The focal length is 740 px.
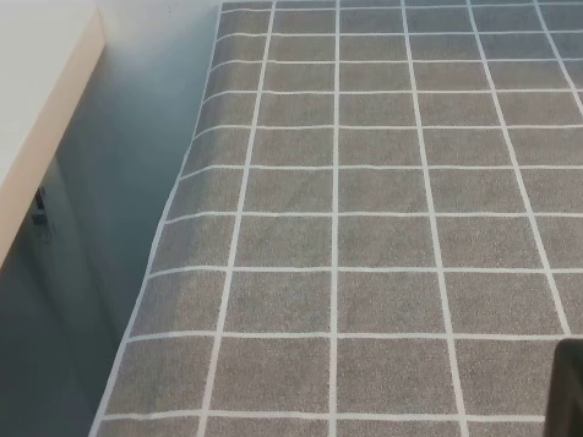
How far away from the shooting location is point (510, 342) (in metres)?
0.32

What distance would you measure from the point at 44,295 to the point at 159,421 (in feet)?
1.42

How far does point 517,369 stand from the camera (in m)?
0.30

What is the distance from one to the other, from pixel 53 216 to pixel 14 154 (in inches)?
9.21

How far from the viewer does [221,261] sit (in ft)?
1.20

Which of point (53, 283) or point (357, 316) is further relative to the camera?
point (53, 283)

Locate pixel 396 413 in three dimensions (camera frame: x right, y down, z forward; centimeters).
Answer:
(4.1, 7.7, 29.3)

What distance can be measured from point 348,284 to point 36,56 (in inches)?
11.98

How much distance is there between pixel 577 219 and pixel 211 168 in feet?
0.65

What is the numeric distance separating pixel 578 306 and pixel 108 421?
206 millimetres

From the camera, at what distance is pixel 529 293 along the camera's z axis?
33.5 cm

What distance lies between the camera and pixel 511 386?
0.979 ft

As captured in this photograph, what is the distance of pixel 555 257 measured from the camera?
351 mm

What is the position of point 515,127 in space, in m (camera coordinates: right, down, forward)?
(0.132, -0.054, 0.434)

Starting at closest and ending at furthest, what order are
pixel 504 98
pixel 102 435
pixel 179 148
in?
pixel 102 435 → pixel 504 98 → pixel 179 148

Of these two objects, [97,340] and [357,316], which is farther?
[97,340]

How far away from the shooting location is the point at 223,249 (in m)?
0.37

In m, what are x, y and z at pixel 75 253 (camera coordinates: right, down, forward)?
(-0.203, 0.033, 0.707)

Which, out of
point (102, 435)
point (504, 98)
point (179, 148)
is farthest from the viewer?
point (179, 148)

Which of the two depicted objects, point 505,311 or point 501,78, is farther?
point 501,78

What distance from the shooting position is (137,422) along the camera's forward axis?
0.30 meters

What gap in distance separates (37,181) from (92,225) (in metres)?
0.28

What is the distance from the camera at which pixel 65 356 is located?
2.454 ft
